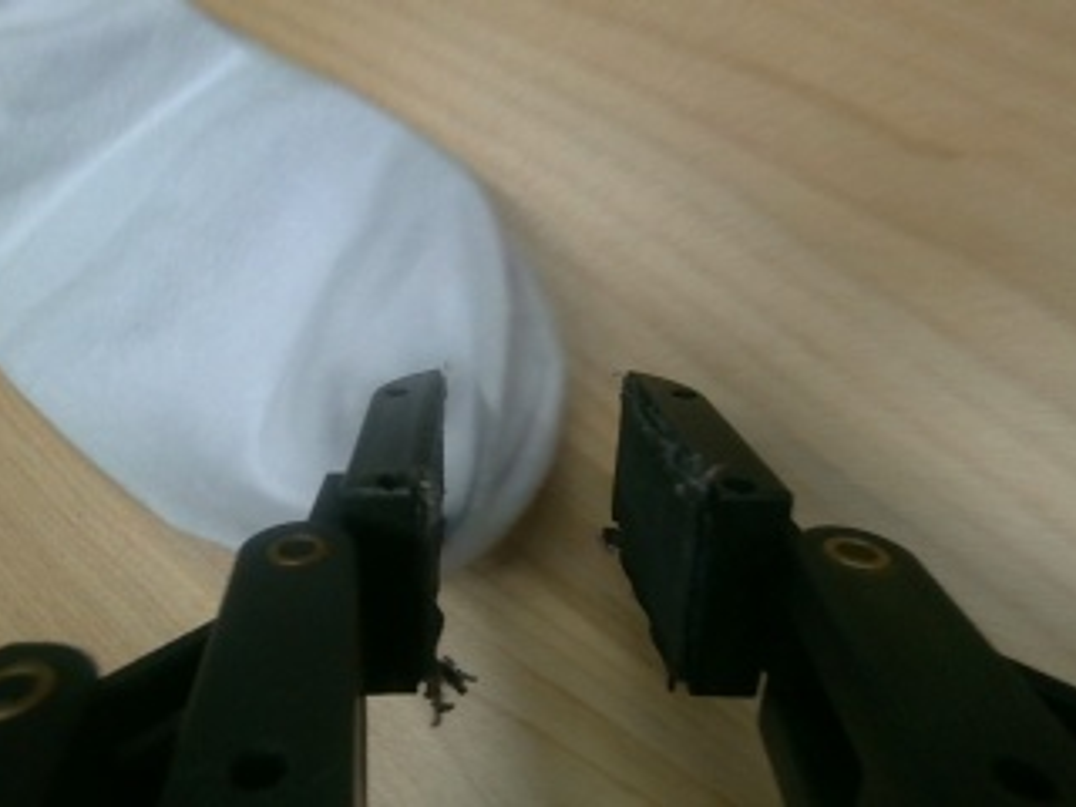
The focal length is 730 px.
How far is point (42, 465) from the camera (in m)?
0.150
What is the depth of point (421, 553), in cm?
7.5
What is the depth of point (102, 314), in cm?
14.4
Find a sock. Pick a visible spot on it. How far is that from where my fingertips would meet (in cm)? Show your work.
Where the fingertips would meet: at (517, 445), depth ≈ 11.2 cm
Sock: at (186, 284), depth ≈ 13.8 cm
Ahead = object depth - fingertip depth = 13.8 - 11.2 = 2.6 cm
Right of the fingertips ≈ -6.0 cm
Down from the fingertips ≈ -2.9 cm
Distance = sqrt(ahead^2 + right^2 + down^2) = sqrt(2.6^2 + (-6.0)^2 + (-2.9)^2) = 7.2 cm
